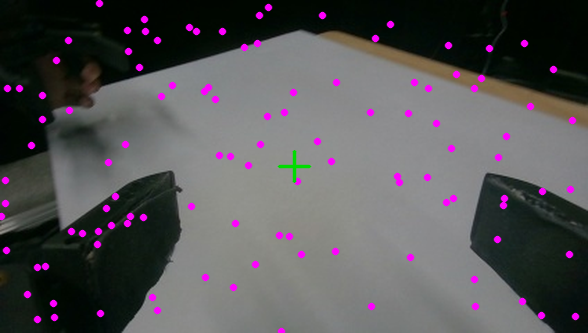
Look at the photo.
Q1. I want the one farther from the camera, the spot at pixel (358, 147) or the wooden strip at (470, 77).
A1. wooden strip at (470, 77)

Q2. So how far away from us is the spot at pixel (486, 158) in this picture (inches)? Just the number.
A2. 12

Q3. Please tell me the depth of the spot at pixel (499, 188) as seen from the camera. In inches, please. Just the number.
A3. 3

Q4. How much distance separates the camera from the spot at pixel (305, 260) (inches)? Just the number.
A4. 9

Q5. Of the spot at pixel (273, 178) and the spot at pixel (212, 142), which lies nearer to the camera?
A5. spot at pixel (273, 178)

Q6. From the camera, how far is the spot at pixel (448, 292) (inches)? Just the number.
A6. 8

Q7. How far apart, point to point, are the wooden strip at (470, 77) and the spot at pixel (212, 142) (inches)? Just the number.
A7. 17

